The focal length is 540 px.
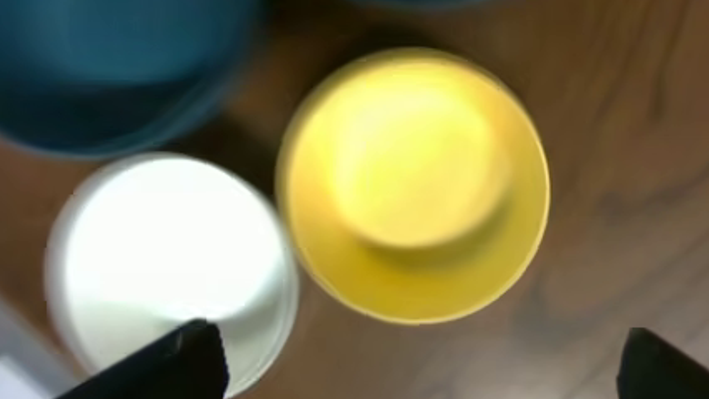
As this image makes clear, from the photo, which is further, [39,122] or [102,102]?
[102,102]

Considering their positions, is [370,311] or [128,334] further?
[128,334]

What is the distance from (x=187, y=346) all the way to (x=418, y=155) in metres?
0.211

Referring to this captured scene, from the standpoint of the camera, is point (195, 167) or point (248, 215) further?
point (248, 215)

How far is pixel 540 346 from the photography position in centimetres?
27.6

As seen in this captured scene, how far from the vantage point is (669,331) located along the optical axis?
0.261 metres

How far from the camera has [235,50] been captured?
30.2 centimetres

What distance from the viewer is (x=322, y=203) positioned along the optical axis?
0.907 ft

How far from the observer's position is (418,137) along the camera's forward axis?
283 millimetres

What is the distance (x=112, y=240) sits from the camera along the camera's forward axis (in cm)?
29.6

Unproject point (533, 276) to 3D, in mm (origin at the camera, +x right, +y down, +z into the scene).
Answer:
(93, 40, 274)

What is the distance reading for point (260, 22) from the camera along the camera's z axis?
11.82 inches

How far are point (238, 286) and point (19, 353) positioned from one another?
14.3 cm

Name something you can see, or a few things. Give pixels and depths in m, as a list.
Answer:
- yellow bowl (411, 187): 0.285 m

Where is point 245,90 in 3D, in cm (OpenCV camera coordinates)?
(-5.9, -6.1, 30.5)

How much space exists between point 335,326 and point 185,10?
0.194 m

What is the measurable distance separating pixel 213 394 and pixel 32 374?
0.302 meters

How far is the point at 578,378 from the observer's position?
27.2 centimetres
